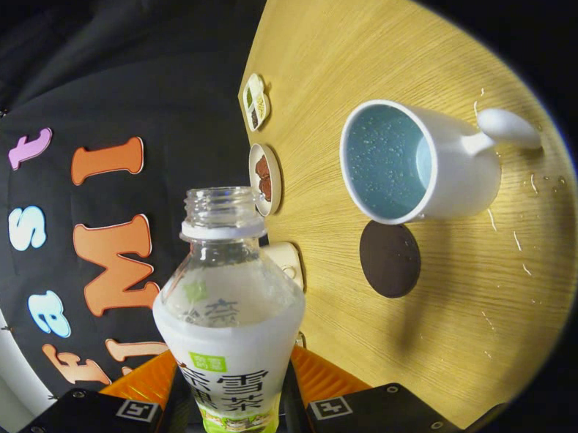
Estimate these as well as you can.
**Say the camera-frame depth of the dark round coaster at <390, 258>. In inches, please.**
9.4 inches

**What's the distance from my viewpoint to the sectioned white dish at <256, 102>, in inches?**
20.2 inches

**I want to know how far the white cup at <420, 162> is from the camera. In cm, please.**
16.9 centimetres

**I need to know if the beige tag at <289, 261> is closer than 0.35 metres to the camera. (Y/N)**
N

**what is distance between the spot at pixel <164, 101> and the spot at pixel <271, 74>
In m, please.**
0.495 metres

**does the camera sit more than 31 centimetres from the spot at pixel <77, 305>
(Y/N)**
Y

